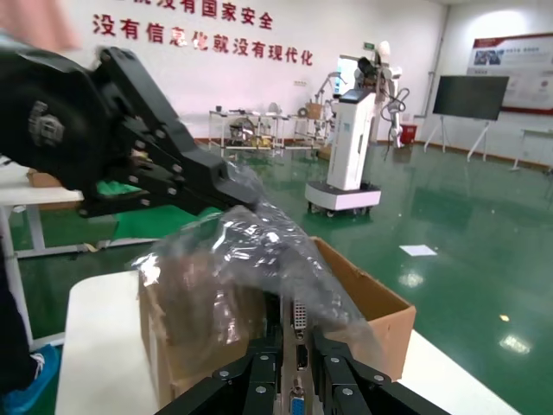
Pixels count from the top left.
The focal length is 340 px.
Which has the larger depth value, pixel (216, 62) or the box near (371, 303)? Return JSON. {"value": "pixel (216, 62)"}
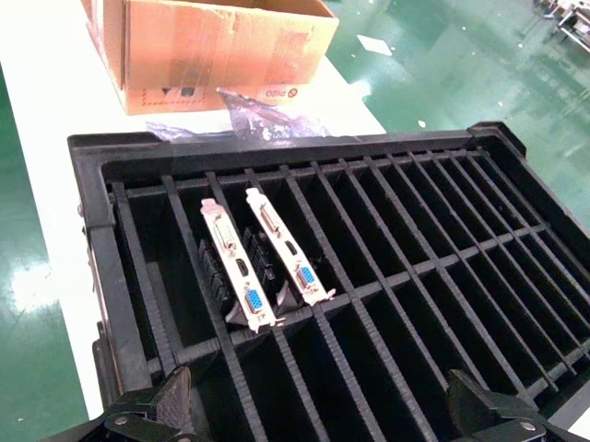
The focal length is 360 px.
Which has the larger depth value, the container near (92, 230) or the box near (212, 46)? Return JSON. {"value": "box"}
